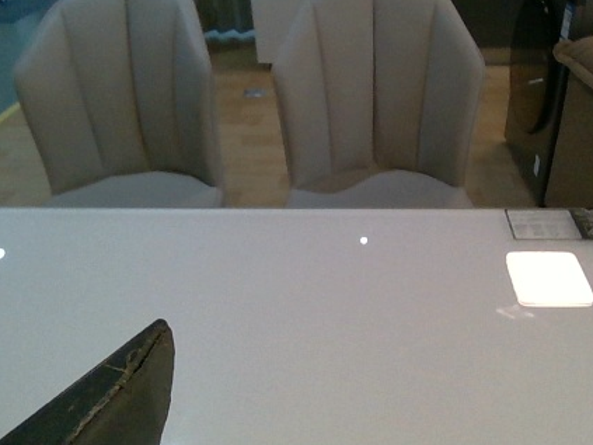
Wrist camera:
1. I'm checking: the spot at pixel (461, 270) further than 30 centimetres from the camera?
Yes.
2. Of the spot at pixel (206, 59) and the spot at pixel (481, 379), which lies nearer to the camera?
spot at pixel (481, 379)
3. The spot at pixel (210, 114) — depth in cm?
122.7
4. Find the real distance, not the image one, between the spot at pixel (421, 379) and the spot at pixel (452, 25). Answer in cm.
77.3
5. Along the viewing direction, how far away is the spot at pixel (421, 379) in cm?
54.6
6. Tell me how far into the scene the spot at pixel (452, 25) sits, measured from the camera. Answer in cm.
106.6
